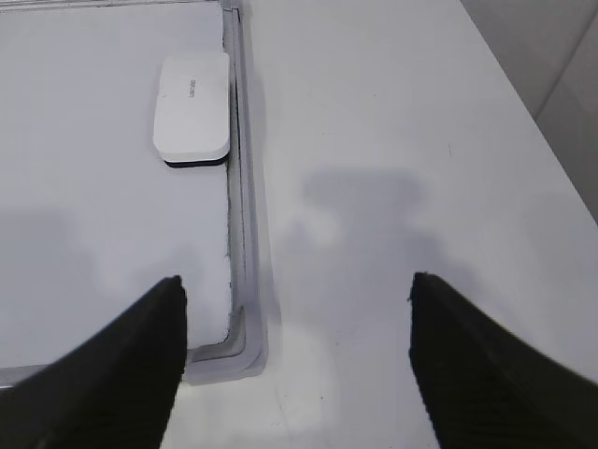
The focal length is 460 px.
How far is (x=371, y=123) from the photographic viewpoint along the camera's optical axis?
450mm

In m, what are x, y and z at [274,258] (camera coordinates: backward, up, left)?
(-0.360, -0.040, 0.021)

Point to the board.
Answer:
[140,243]

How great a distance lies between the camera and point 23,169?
1.290 ft

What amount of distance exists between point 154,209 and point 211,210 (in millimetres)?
46

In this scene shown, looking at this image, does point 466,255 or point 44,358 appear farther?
point 466,255

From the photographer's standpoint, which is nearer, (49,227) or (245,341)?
(245,341)

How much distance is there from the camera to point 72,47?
495 millimetres

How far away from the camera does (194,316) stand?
319 millimetres

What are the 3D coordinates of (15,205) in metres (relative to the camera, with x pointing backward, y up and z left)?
(-0.372, 0.002, 0.230)

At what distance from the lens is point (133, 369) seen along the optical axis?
0.084 m

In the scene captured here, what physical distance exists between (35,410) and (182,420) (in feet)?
0.827

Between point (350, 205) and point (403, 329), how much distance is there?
0.113m

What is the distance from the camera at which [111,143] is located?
16.29 inches

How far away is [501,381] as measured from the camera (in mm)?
75

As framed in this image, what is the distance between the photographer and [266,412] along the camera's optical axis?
29.6 cm

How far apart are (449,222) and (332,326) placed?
0.448ft

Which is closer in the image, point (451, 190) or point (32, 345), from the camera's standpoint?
point (32, 345)
